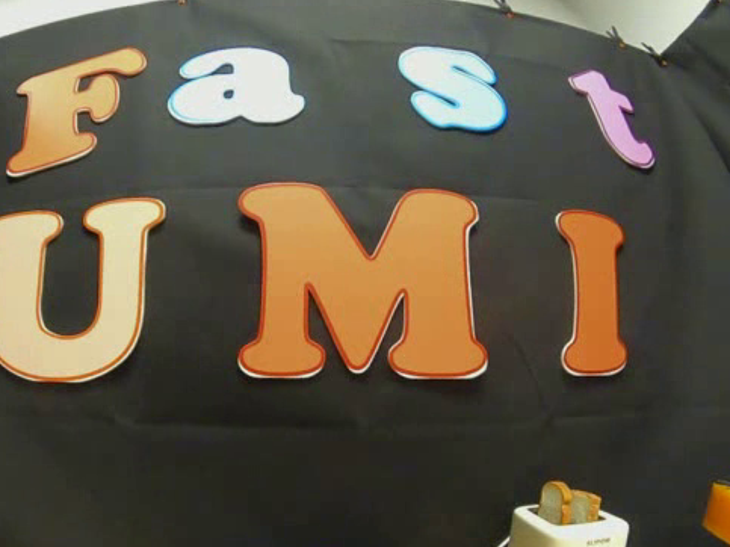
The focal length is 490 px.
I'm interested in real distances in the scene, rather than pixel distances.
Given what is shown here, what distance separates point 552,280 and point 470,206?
0.17 metres

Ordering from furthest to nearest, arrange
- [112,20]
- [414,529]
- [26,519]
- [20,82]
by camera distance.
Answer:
1. [112,20]
2. [20,82]
3. [414,529]
4. [26,519]

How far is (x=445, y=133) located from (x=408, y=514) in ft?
2.09

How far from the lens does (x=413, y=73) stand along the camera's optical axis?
31.88 inches

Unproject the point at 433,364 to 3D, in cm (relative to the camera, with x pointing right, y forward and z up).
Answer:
(9.2, 61.6, -12.7)

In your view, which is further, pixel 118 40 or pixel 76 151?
pixel 118 40

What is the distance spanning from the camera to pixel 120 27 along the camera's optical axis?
777 millimetres

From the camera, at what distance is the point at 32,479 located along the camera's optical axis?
1.442 feet

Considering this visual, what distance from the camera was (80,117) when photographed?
67.0 centimetres

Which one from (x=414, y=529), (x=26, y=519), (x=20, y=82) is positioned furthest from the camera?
(x=20, y=82)

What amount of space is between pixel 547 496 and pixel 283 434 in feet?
1.25

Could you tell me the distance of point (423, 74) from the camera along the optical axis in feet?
2.67

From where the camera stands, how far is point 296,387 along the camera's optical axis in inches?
22.38

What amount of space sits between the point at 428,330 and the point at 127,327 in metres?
0.39

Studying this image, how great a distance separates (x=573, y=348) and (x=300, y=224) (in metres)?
0.45

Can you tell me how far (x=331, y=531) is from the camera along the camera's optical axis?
1.759ft

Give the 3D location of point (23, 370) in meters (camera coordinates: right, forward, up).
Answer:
(-0.426, 0.485, -0.131)

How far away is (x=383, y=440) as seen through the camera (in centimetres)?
57.9

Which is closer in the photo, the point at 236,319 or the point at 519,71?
the point at 236,319

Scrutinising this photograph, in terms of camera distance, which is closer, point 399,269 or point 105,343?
point 105,343

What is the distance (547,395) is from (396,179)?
1.329 feet

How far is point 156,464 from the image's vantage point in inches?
19.60

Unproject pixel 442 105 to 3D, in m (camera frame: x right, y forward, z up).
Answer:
(0.155, 0.789, 0.325)
